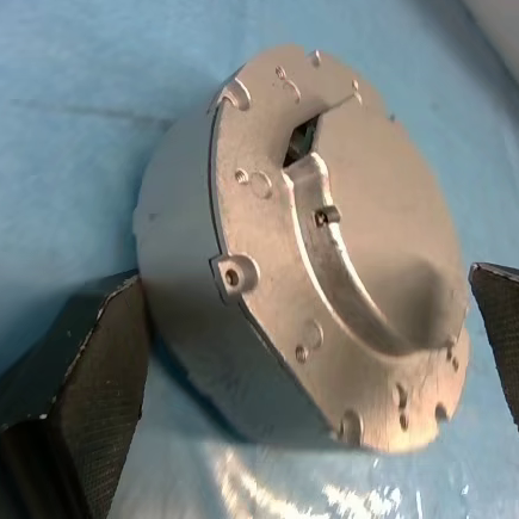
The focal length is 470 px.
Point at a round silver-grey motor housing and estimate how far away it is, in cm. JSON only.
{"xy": [303, 275], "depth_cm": 9.0}
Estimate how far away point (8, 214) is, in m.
0.086
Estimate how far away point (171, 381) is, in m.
0.099
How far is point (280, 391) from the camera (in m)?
0.082
